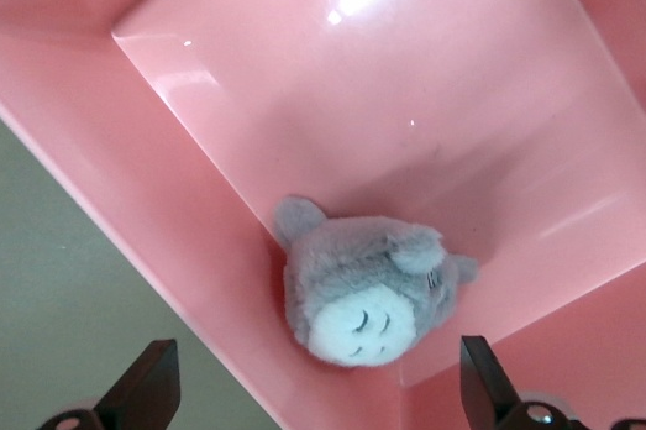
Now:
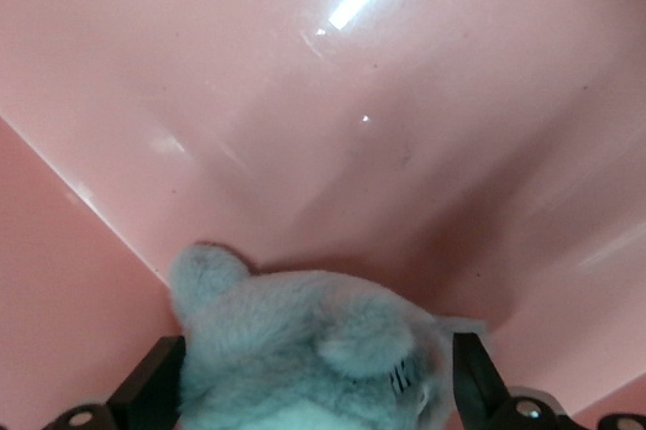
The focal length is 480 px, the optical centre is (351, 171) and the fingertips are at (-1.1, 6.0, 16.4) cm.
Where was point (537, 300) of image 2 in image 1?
[510, 248]
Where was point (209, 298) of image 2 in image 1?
[308, 229]
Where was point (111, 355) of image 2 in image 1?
[243, 261]
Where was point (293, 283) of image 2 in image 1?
[369, 221]
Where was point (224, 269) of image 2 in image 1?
[314, 213]
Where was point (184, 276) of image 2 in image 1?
[288, 215]
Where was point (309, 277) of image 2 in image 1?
[378, 219]
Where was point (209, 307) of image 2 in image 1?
[313, 233]
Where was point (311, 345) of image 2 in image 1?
[387, 255]
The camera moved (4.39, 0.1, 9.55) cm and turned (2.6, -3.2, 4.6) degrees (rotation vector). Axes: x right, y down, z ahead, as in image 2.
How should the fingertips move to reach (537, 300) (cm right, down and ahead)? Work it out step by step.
In image 1: (510, 248)
Lens distortion: small
Without the rotation = (510, 248) rotated by (-2.6, 3.2, -4.6) degrees = (548, 258)
Parallax in y = 258 - 300 = -42 px
Pixels from centre = 258 - 171 = 87 px
Depth = (focal length · move down - pixels from centre · move ahead) / parallax = (480 · 0.1 - 87 · 9.55) / (-42) = (48 - 830.85) / (-42) = -782.85 / (-42) = 18.6 cm
Right of the camera = (x - centre x) · depth / focal length = (537 - 351) · 18.6 / 480 = 7.2 cm
Down from the camera = (y - centre y) · depth / focal length = (300 - 171) · 18.6 / 480 = 5.0 cm
From the fingertips = (right, down, depth) - fingertips = (7.2, 5.0, 18.6) - (-1.1, 6.0, 16.4) = (8.3, -1.0, 2.2) cm
Between the fingers? no
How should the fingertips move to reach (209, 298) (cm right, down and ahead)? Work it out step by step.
In image 1: (308, 229)
Lens distortion: small
Without the rotation = (308, 229) rotated by (-2.6, 3.2, -4.6) degrees = (340, 253)
Parallax in x = 340 - 209 = 131 px
Pixels from centre = 340 - 351 = -11 px
Depth = (focal length · move right - pixels from centre · move ahead) / parallax = (480 · 4.39 - (-11) · 9.55) / 131 = (2107.2 - (-105.05)) / 131 = 2212.25 / 131 = 16.9 cm
Right of the camera = (x - centre x) · depth / focal length = (209 - 351) · 16.9 / 480 = -5.0 cm
Down from the camera = (y - centre y) · depth / focal length = (298 - 171) · 16.9 / 480 = 4.5 cm
From the fingertips = (right, down, depth) - fingertips = (-5.0, 4.5, 16.9) - (-1.1, 6.0, 16.4) = (-3.9, -1.5, 0.5) cm
Between the fingers? maybe
